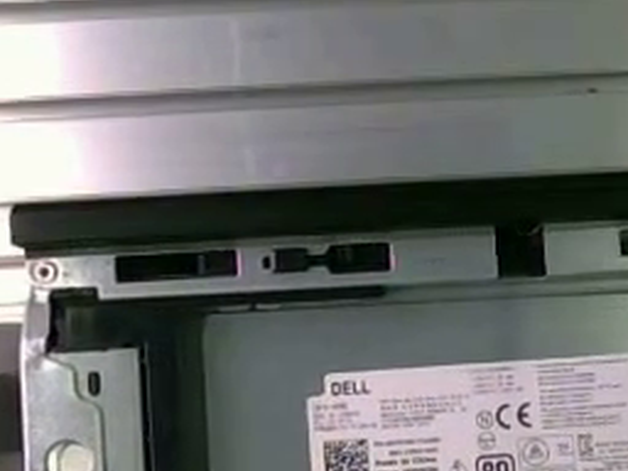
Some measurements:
closer to camera (the surface at <447, 268> vs the surface at <222, 106>): the surface at <447, 268>
depth reading for the surface at <477, 77>: 394 millimetres
the surface at <261, 248> z-depth: 214 millimetres
the surface at <383, 452> observed depth: 217 millimetres
range the surface at <222, 106> to the surface at <261, 248>: 188 millimetres
the surface at <442, 322> camera range: 221 millimetres
the surface at <432, 440> camera distance: 218 millimetres
